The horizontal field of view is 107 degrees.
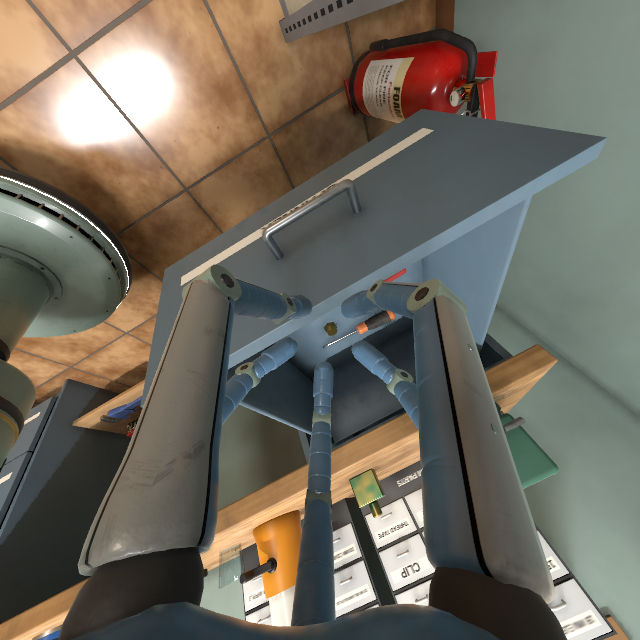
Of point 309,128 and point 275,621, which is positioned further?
point 309,128

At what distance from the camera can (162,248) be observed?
88.3cm

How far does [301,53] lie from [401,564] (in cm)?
147.3

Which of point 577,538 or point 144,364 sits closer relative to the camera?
point 577,538

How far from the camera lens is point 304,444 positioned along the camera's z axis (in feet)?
1.804

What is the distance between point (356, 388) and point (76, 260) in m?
0.800

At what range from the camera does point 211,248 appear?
0.349 meters

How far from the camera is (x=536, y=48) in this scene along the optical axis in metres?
0.536

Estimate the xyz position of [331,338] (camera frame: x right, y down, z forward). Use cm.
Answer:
(3.0, 4.9, 61.5)

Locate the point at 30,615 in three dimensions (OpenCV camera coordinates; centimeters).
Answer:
(-63.2, 64.5, 51.2)

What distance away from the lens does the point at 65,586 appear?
814 millimetres

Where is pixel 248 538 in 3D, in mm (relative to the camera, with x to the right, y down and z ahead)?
(-204, 623, 668)

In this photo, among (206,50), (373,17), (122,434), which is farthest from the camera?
(122,434)

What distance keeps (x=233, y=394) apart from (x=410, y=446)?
0.507 m

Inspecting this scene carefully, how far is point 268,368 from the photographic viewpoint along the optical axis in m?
0.157

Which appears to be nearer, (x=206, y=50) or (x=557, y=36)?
(x=557, y=36)

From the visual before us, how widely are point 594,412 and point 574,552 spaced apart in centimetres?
43.5

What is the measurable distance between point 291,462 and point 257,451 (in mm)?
205

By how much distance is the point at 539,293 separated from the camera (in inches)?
34.52

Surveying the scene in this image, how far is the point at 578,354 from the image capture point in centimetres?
86.0

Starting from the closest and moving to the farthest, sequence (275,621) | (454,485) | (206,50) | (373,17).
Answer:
1. (454,485)
2. (275,621)
3. (206,50)
4. (373,17)

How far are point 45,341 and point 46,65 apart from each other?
955mm

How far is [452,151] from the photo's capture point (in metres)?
0.253
